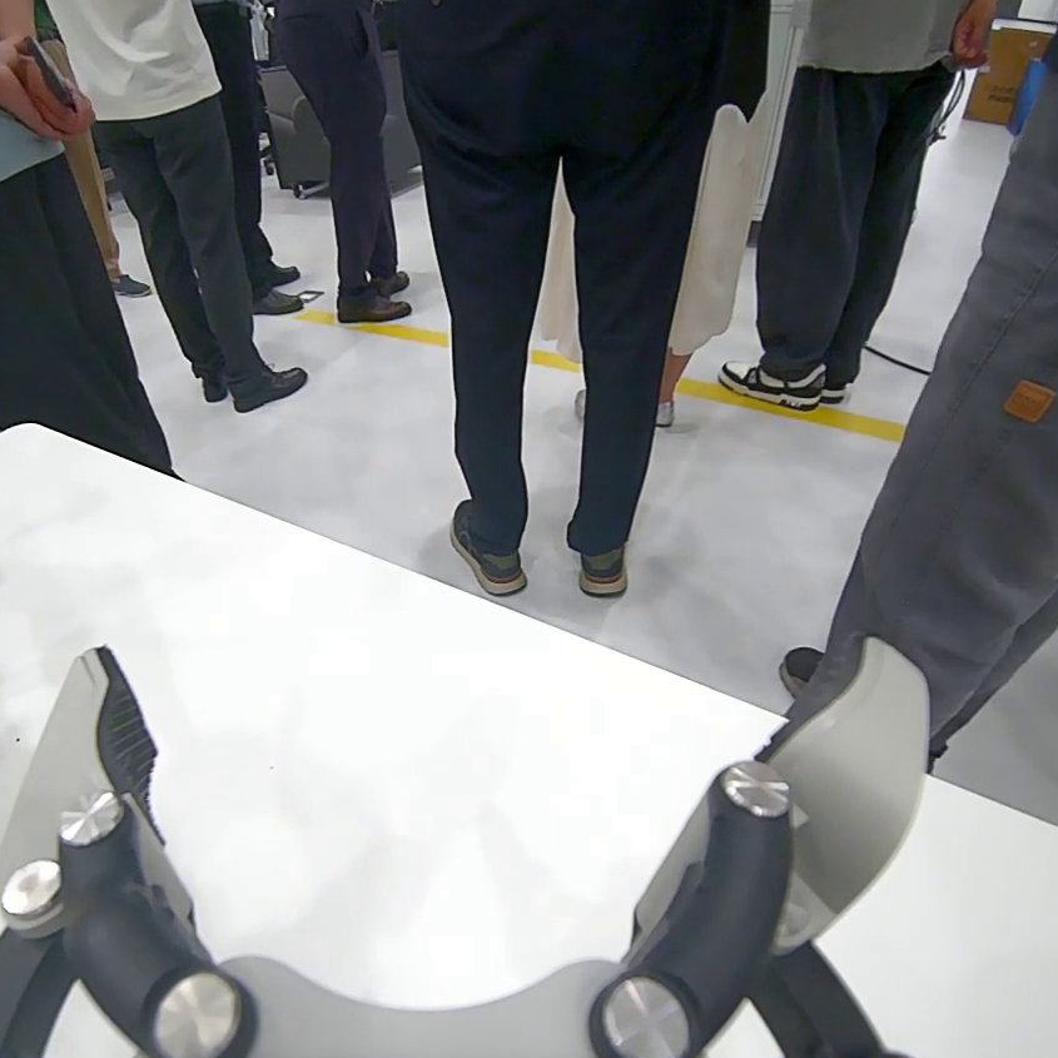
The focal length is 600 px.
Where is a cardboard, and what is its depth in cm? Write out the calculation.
Pixel: (1017, 44)
Edges: (990, 121), (1027, 22)
Size in the image = √((1027 − 990)² + (121 − 22)²) = 106 px
Actual size ≈ 60.1 cm
Depth = focal length × actual size / size in the image = 600 × 60.1 / 106 = 340.2 cm
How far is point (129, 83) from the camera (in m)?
1.169
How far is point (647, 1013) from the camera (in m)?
0.055
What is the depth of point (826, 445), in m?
1.516
